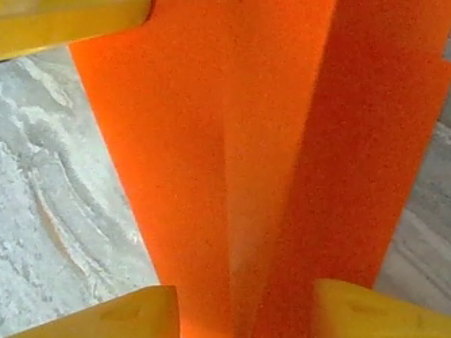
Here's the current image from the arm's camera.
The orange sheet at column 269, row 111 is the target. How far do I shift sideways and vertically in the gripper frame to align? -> 0.4cm to the right, 3.1cm up
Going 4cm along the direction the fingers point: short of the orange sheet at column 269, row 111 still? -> No
